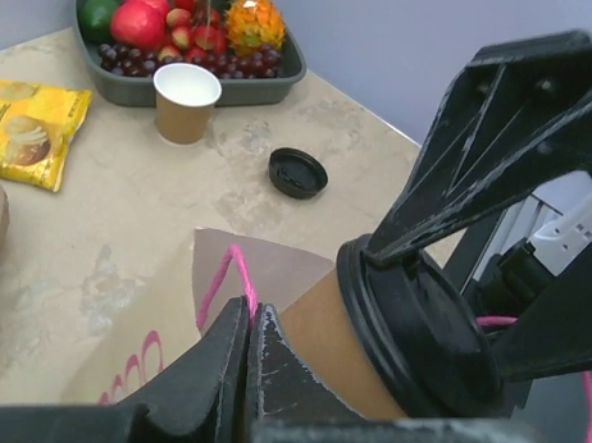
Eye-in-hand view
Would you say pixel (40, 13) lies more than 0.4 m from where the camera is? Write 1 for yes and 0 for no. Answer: 1
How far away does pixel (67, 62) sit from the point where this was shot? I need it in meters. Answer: 0.748 m.
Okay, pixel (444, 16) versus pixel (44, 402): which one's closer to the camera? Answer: Pixel (44, 402).
